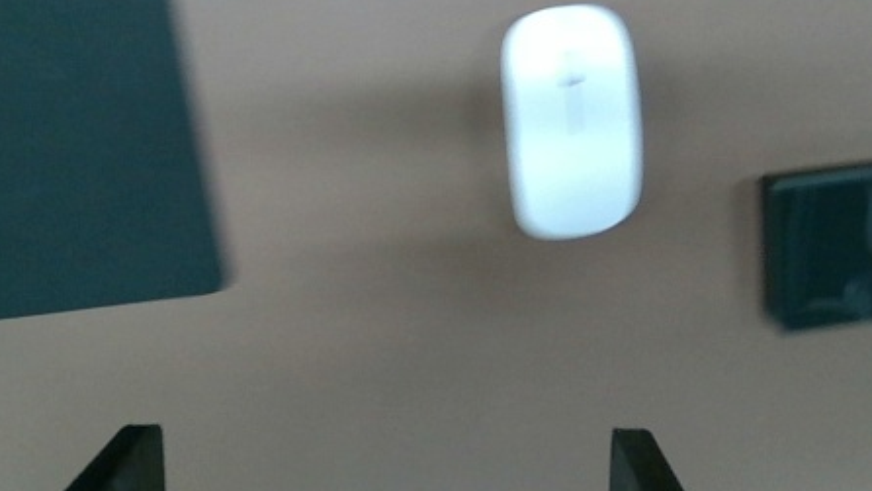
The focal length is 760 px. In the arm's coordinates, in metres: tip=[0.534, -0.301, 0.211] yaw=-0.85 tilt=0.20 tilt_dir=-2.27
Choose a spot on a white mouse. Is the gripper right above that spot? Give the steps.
White mouse: at (567, 61)
Spot straight below the gripper: (401, 157)
Error right in the image: about 0.080 m
Error up in the image: about 0.048 m
Image right, in the arm's axes = (cos(yaw), sin(yaw)) = (cos(-0.85), sin(-0.85)) = (0.660, -0.751)
Image up, in the arm's axes = (-sin(yaw), cos(yaw)) = (0.751, 0.660)
Move = error right * image right + error up * image up = 0.080 * (0.660, -0.751) + 0.048 * (0.751, 0.660) = (0.089, -0.028) m
Target = tip + move = (0.534, -0.301) + (0.089, -0.028) = (0.623, -0.329) m
Distance to move = sqrt(0.089^2 + (-0.028)^2) = 0.093 m
Lined up (within 0.02 m)? 0.093 >= 0.02, so no
